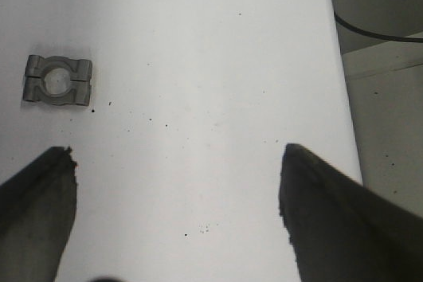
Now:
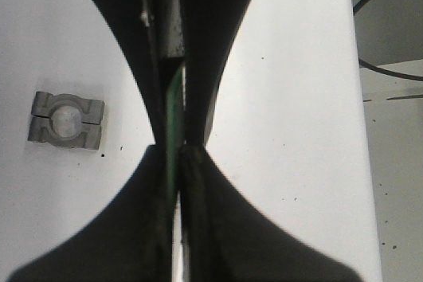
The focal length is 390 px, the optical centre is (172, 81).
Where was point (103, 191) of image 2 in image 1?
[94, 143]
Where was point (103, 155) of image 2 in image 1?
[93, 111]
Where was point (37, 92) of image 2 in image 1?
[30, 56]
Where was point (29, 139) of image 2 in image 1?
[24, 98]
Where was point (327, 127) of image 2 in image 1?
[306, 74]
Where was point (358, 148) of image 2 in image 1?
[338, 92]
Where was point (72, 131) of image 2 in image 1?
[63, 89]
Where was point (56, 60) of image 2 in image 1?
[46, 27]
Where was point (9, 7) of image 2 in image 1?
out of view
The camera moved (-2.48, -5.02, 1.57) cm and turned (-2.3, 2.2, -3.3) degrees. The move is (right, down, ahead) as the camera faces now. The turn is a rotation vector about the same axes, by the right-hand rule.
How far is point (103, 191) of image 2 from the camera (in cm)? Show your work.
Same point in image 1: (94, 143)
Lens distortion: small
Without the rotation = (94, 143) rotated by (2.3, -2.2, 3.3) degrees = (76, 122)
Shift in y = 122 − 191 = -69 px
Pixels from centre = 122 − 81 = 41 px
Depth = (focal length × move down − pixels from centre × move ahead) / shift = (390 × (-5.02) − 41 × 1.57) / (-69) = (-1957.8 − 64.37) / (-69) = -2022.17 / (-69) = 29.3 cm
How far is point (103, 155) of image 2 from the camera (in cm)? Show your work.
Same point in image 1: (93, 111)
Lens distortion: small
Without the rotation = (93, 111) rotated by (2.3, -2.2, 3.3) degrees = (76, 90)
Shift in y = 90 − 155 = -65 px
Pixels from centre = 90 − 81 = 9 px
Depth = (focal length × move down − pixels from centre × move ahead) / shift = (390 × (-5.02) − 9 × 1.57) / (-65) = (-1957.8 − 14.13) / (-65) = -1971.93 / (-65) = 30.3 cm
